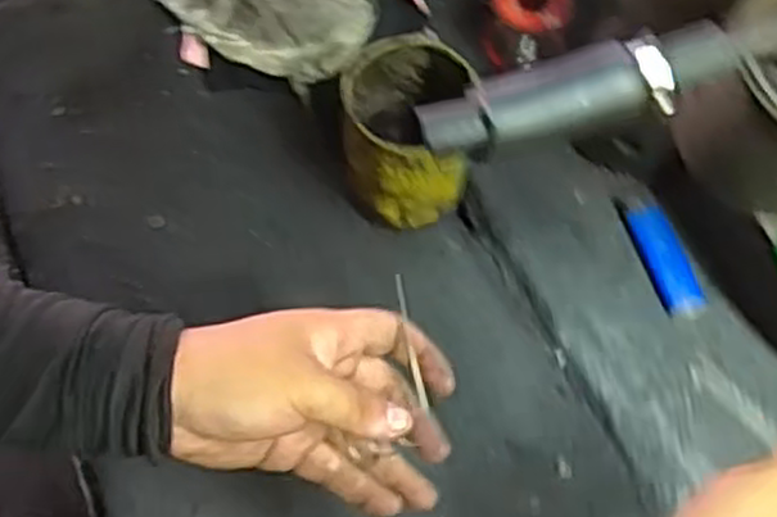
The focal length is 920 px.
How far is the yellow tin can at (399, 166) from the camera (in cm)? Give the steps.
Edge pixels: (408, 33), (406, 229)
Physical size: about 12.1 cm
Size in pixels = sqrt((408 - 406)^2 + (229 - 33)^2) = 196 px
Distance from the camera = focal length * physical size / size in pixels = 920 * 12.1 / 196 = 56.8 cm
